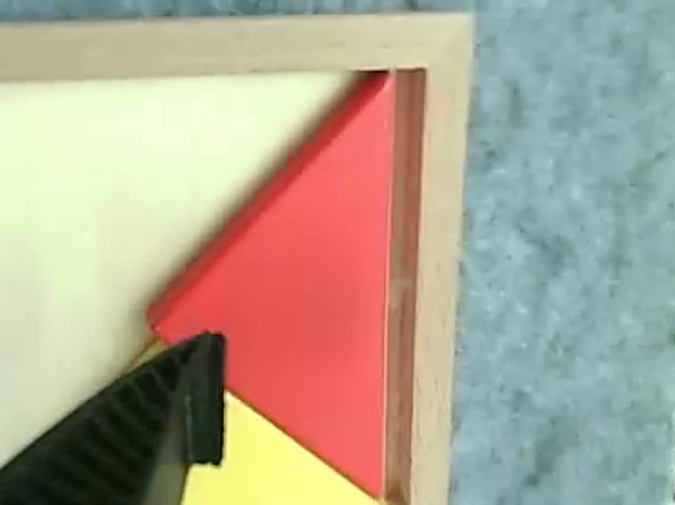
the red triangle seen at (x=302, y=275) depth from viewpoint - 0.162 m
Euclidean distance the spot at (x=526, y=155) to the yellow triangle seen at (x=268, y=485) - 0.090 m
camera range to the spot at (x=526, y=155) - 0.179 m
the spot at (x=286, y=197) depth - 0.157 m
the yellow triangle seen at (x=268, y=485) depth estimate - 0.176 m
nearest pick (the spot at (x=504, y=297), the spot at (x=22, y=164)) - the spot at (x=22, y=164)
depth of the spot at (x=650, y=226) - 0.196 m
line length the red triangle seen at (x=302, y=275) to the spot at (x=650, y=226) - 0.086 m
